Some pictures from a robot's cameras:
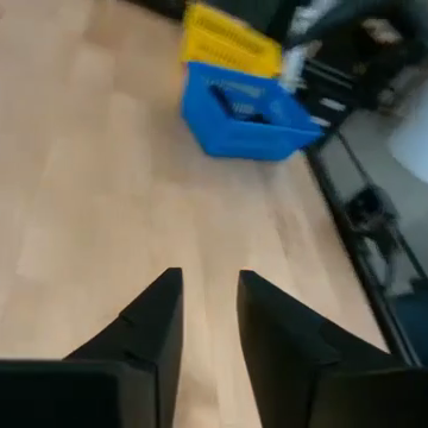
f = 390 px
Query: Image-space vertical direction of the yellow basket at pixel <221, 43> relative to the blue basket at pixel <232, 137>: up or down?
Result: up
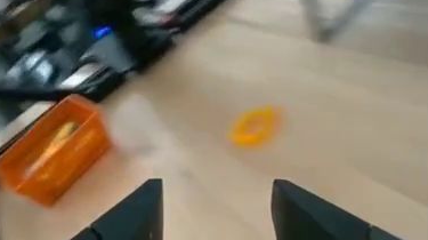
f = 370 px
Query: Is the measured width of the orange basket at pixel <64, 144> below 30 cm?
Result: Yep
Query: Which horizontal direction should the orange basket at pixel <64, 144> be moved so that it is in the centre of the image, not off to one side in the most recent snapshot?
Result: right
